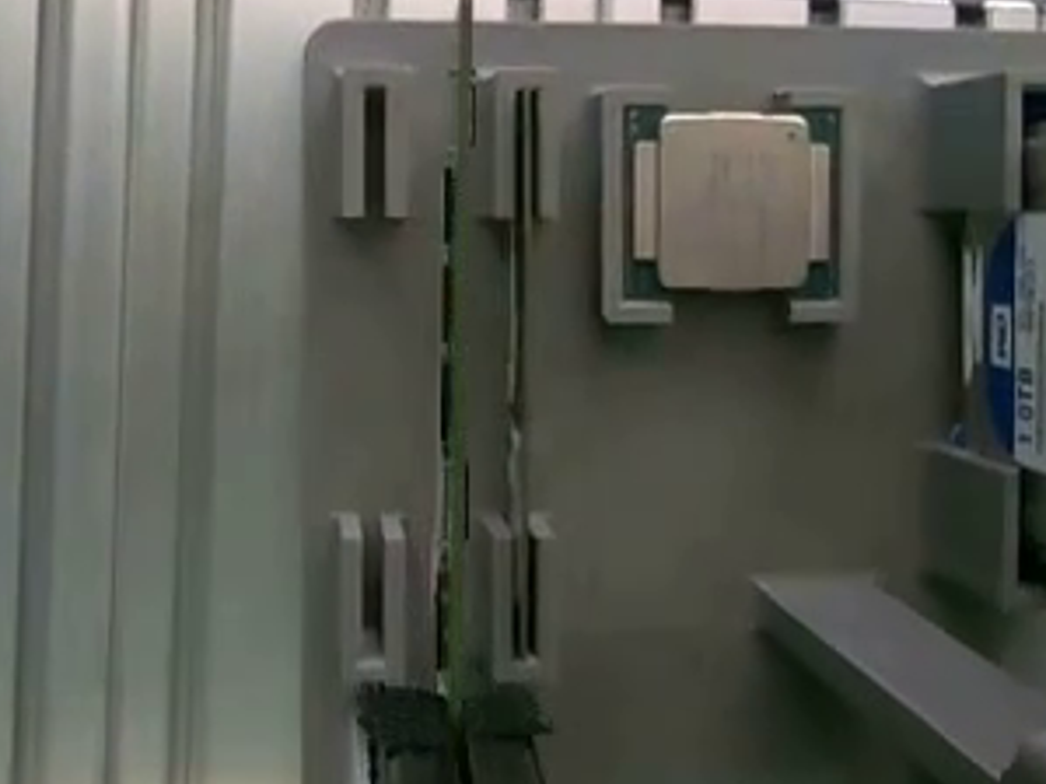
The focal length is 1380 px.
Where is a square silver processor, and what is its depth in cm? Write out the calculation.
Position in the image: (729, 169)
Opposite edges: (736, 113), (736, 288)
Span in pixels = 288 - 113 = 175 px
Real span ~ 4.3 cm
Distance = focal length * real span / span in pixels = 1380 * 4.3 / 175 = 33.9 cm
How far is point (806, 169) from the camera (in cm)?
33.9
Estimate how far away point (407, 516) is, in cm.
34.5
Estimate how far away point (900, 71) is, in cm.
35.7
